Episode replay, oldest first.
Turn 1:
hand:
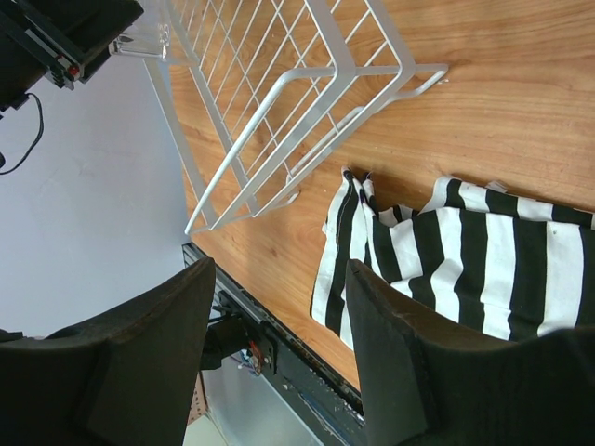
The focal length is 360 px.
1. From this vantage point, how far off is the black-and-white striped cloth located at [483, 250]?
About 25.1 centimeters.
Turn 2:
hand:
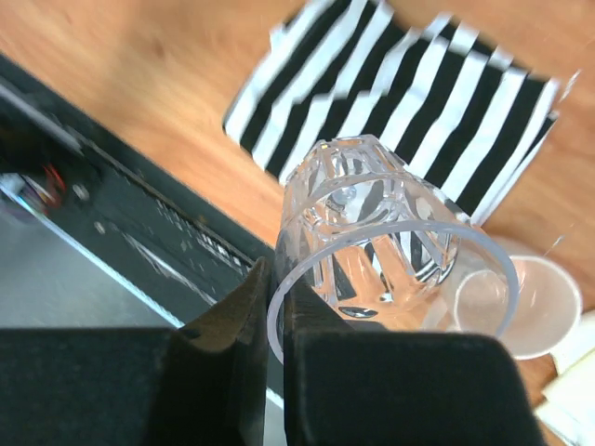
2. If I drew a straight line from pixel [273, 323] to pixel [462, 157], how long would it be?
About 29.6 centimeters.
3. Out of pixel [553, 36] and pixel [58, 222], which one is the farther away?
Pixel [58, 222].
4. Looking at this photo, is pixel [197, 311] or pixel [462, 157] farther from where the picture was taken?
Pixel [197, 311].
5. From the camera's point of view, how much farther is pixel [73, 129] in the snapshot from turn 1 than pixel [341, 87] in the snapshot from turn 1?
About 46.5 centimeters.
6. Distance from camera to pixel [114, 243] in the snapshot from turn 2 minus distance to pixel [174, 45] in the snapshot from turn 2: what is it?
About 6.2 centimeters.
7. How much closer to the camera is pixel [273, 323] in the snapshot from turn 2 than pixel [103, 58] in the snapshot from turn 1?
27.2 centimeters.
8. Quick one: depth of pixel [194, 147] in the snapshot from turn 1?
About 67.7 centimeters.
